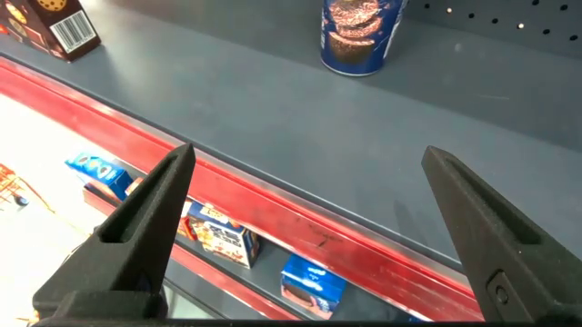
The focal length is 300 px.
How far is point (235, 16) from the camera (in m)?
0.34
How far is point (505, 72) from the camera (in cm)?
27.7
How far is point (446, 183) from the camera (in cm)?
10.8
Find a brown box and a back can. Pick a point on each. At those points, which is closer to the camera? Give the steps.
Brown box: at (47, 24), depth: about 26.7 cm
Back can: at (360, 22), depth: about 24.1 cm
Depths: 24.1 < 26.7
Answer: back can
